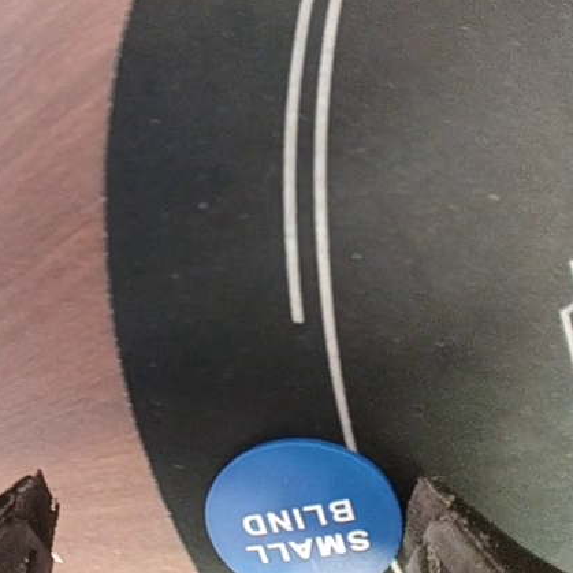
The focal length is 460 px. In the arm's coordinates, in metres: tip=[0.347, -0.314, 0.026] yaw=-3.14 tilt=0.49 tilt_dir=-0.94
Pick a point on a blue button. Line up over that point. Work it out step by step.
Blue button: pixel (301, 510)
Where the gripper would land: (239, 491)
Error right in the picture ≈ 0.015 m
Error up in the picture ≈ -0.003 m
Picture right, in the arm's axes = (cos(yaw), sin(yaw)) = (cos(-3.14), sin(-3.14)) = (-1.000, -0.002)
Picture up, in the arm's axes = (-sin(yaw), cos(yaw)) = (0.002, -1.000)
Move = error right * picture right + error up * picture up = 0.015 * (-1.000, -0.002) + (-0.003) * (0.002, -1.000) = (-0.015, 0.003) m
Goal = tip + move = (0.347, -0.314) + (-0.015, 0.003) = (0.332, -0.311) m
Length of the move = sqrt((-0.015)^2 + 0.003^2) = 0.015 m
Already lined up (within 0.02 m)? 0.015 < 0.02, so yes
